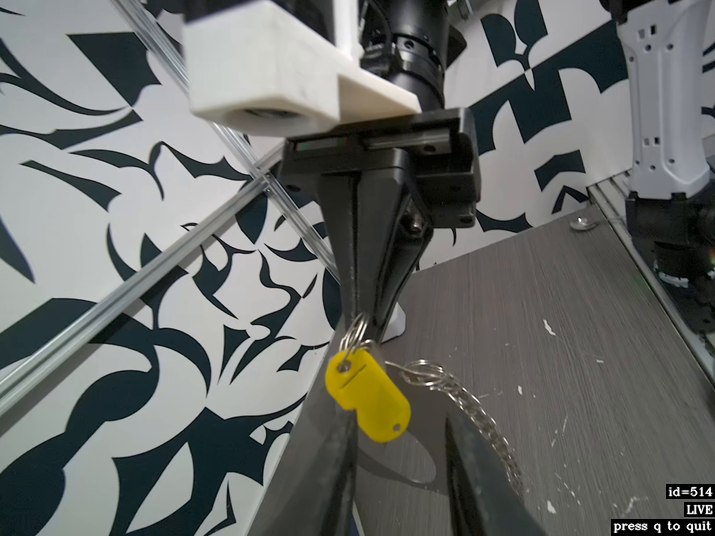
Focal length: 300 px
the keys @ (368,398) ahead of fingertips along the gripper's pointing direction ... 29 mm.
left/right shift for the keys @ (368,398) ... 12 mm left.
